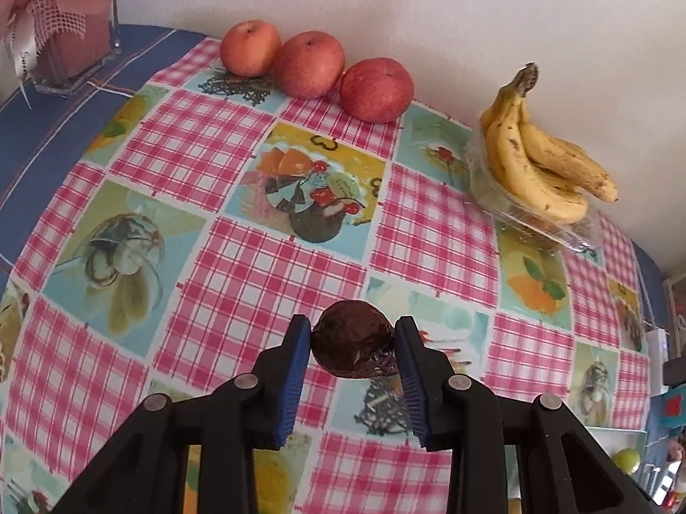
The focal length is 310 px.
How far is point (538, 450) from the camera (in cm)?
4.7
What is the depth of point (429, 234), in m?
0.267
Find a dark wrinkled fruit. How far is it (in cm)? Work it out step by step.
Pixel: (353, 336)
Edges: (348, 300), (356, 378)
Apparent size = sqrt((356 - 348)^2 + (378 - 300)^2) = 78 px
Real size: about 3.3 cm
Distance from the camera = focal length * real size / apparent size = 310 * 3.3 / 78 = 13.1 cm
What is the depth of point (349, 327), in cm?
12.1
